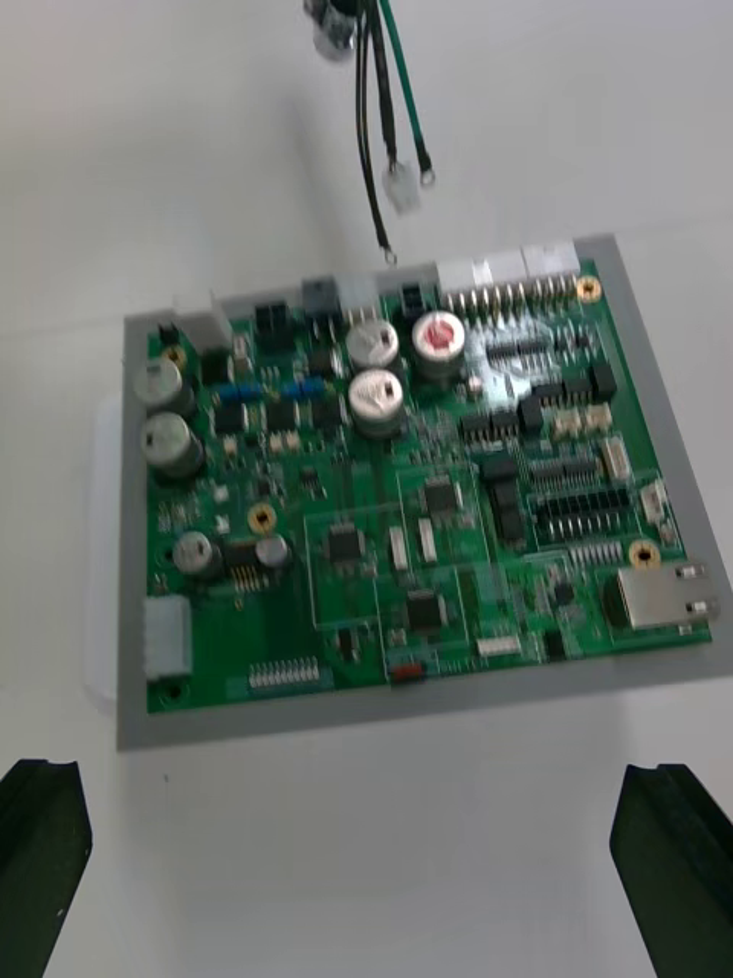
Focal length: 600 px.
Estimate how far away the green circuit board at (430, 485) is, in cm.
19.9
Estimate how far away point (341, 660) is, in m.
0.184
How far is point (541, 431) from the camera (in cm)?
19.8
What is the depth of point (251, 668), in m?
0.186
